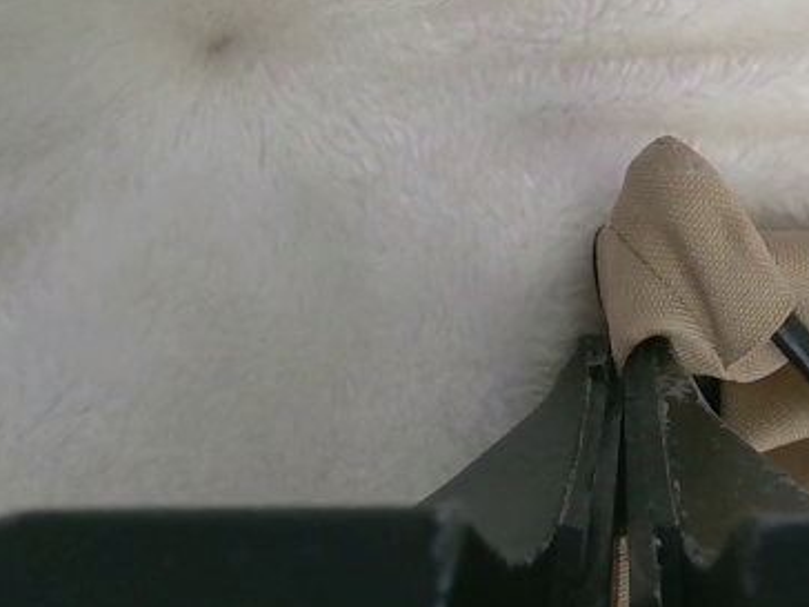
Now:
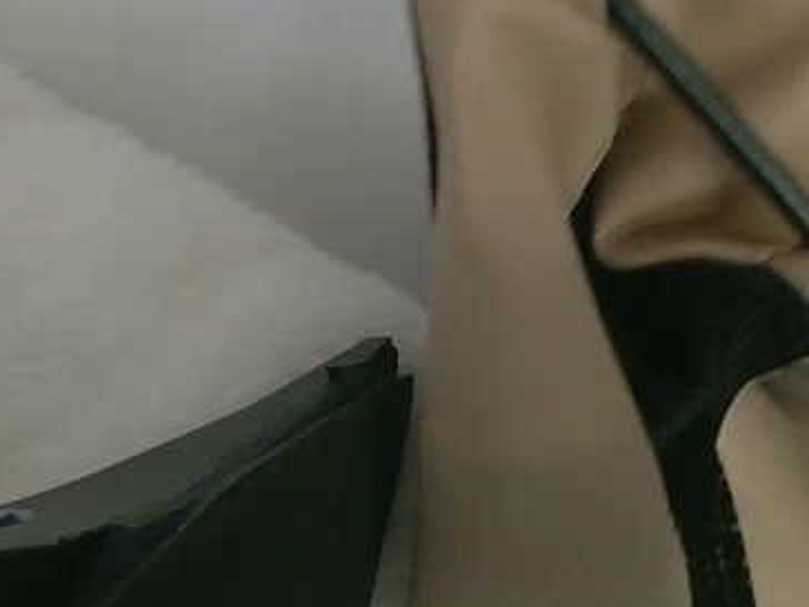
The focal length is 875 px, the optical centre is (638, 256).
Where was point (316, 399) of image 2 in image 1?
on the gripper
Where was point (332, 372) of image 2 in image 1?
on the gripper
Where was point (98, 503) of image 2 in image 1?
on the gripper
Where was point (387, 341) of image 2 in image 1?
on the gripper
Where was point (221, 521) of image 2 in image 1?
on the gripper
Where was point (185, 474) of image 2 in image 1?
on the gripper
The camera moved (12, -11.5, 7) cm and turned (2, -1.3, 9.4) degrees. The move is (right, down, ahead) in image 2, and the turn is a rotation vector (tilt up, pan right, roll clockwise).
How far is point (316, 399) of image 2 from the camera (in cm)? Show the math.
In image 1: it moves with the camera, so can't triangulate
Estimated depth ≈ 11.2 cm
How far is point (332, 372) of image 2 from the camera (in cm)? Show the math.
In image 1: it moves with the camera, so can't triangulate
Estimated depth ≈ 12.3 cm
